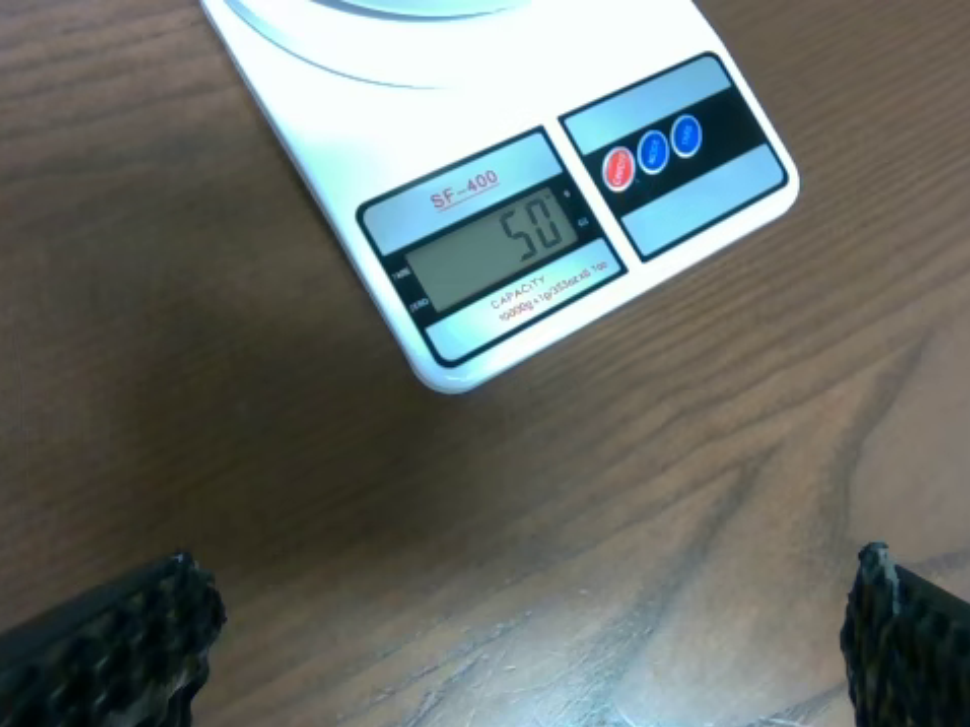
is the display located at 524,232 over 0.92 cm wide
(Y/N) Y
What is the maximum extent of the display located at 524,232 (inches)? 2.0 in
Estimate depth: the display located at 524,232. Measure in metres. 0.204 m
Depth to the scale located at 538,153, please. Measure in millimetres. 210 mm
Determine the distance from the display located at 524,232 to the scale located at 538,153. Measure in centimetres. 2.7 cm
